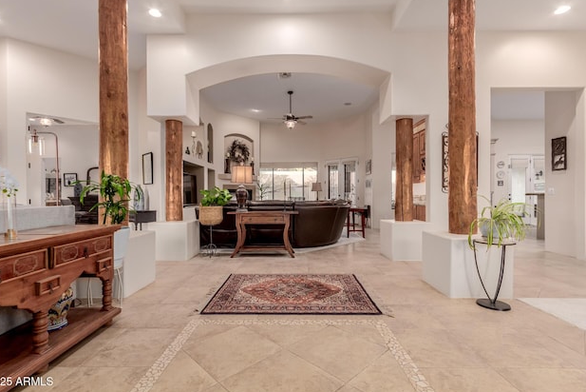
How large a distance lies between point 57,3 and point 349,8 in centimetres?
392

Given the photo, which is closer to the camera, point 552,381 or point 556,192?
point 552,381

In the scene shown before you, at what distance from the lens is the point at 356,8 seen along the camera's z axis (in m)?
4.24

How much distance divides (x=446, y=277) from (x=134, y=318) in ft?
9.34

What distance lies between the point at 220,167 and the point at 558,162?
7.66 metres

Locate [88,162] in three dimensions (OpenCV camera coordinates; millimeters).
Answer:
(-5907, -974, 8472)

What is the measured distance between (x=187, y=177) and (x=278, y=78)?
3.19 metres

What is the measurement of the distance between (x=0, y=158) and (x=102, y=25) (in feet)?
11.2

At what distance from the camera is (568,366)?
172 centimetres

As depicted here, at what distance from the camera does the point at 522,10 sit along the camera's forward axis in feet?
13.0

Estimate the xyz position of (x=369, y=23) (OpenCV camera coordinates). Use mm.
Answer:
(1134, -2546, 4381)

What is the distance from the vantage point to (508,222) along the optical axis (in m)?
2.57

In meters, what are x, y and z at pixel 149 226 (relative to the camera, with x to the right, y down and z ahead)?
(-2.17, 0.47, 4.45)

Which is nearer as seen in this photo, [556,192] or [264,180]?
[556,192]

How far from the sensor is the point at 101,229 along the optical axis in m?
2.08

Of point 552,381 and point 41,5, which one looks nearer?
point 552,381

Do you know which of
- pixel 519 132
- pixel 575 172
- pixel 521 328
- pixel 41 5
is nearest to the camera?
pixel 521 328

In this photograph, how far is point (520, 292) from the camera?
3022 mm

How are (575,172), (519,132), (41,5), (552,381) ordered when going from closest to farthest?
(552,381) → (41,5) → (575,172) → (519,132)

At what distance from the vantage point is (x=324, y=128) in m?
10.3

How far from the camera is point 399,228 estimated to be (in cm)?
446

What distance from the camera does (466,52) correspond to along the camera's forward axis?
305 cm

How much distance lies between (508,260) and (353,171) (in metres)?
6.81
